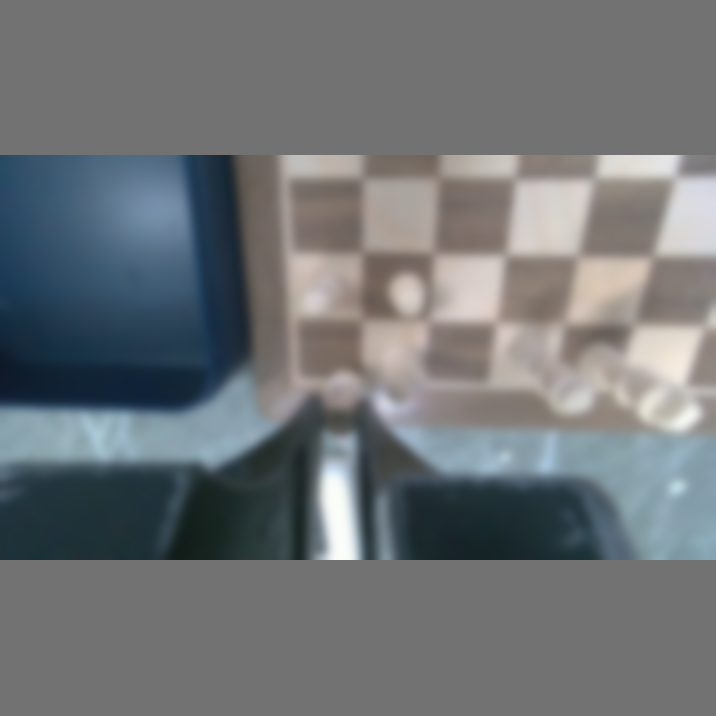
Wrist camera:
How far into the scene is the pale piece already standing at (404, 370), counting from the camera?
Roughly 0.144 m.

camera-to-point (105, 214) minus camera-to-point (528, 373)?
By about 0.026 m.

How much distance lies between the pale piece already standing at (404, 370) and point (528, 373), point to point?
About 0.056 m.

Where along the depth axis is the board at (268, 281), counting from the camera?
About 0.164 m.

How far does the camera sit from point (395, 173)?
About 0.146 m.

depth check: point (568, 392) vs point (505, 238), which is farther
point (505, 238)

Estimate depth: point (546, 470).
Approximately 0.219 m.

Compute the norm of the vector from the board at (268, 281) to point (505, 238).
About 0.104 m.

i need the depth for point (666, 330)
Somewhere near 0.162 m.

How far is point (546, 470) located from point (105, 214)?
Roughly 0.282 m.

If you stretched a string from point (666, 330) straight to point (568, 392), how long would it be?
~0.080 m

